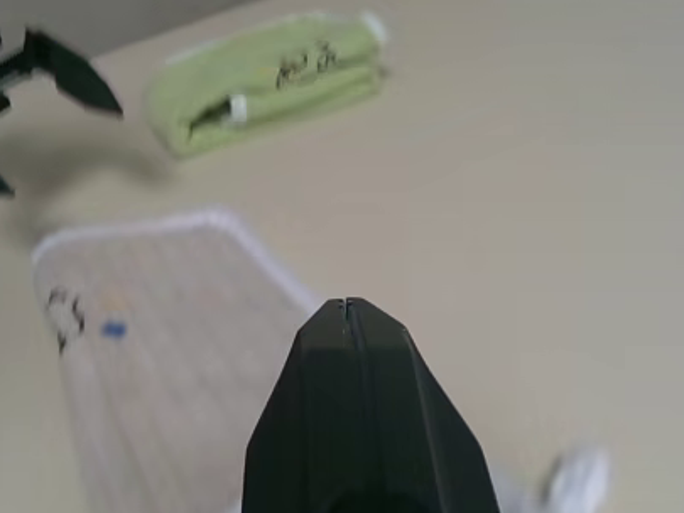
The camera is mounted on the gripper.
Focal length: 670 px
- Figure out the length of the towel near 306,64. In centimetres, please. Roughly is fine. Return JSON.
- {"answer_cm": 16}
